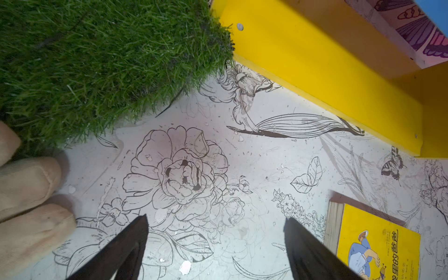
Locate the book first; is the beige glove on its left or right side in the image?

Left

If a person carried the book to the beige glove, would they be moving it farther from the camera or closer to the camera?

Closer

